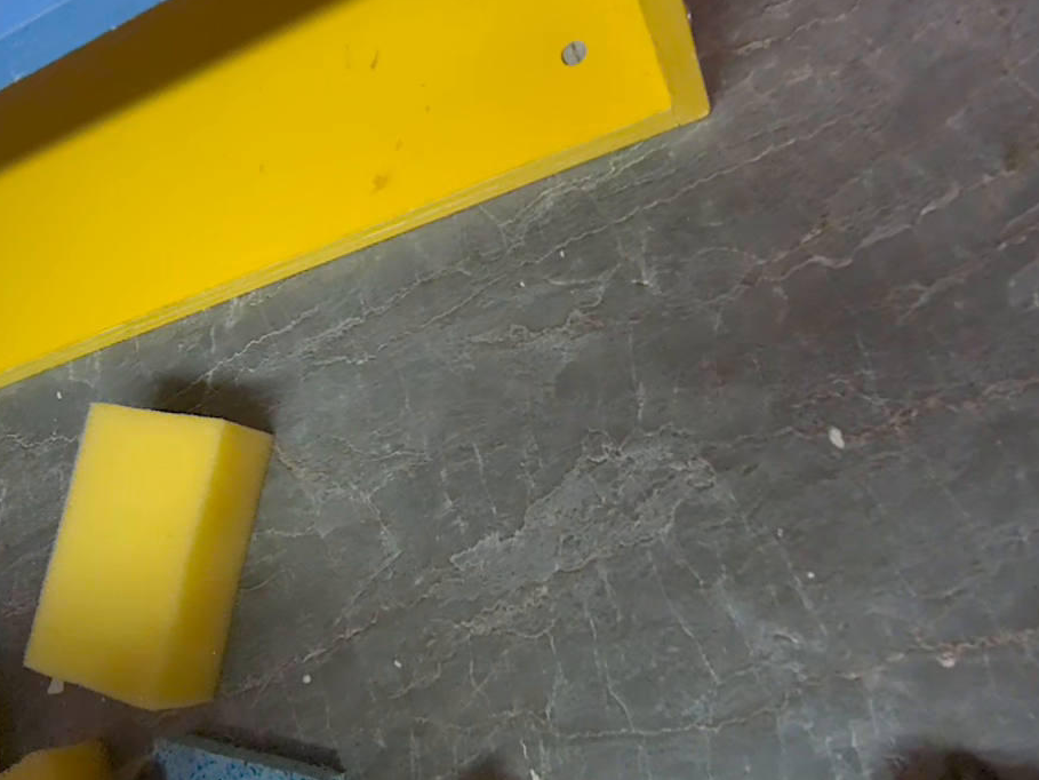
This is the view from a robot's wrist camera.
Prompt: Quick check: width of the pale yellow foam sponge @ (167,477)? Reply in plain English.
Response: From the image, the width of the pale yellow foam sponge @ (167,477) is estimated at 7.4 cm.

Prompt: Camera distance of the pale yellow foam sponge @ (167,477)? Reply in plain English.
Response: From the viewpoint of this photo, the pale yellow foam sponge @ (167,477) is 29.1 cm away.

